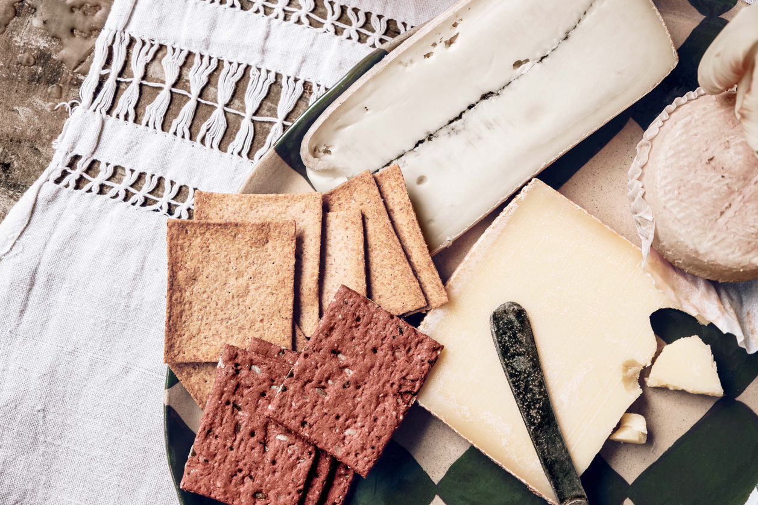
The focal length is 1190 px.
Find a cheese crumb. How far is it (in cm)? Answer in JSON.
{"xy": [685, 367], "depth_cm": 46.5}
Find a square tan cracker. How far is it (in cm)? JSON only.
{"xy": [228, 287], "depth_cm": 47.4}
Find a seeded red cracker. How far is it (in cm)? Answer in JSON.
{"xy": [353, 381], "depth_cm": 46.2}
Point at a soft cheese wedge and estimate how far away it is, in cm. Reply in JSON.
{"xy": [498, 86], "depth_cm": 48.2}
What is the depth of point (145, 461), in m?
0.503
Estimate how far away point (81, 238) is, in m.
0.510
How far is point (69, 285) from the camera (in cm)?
51.0
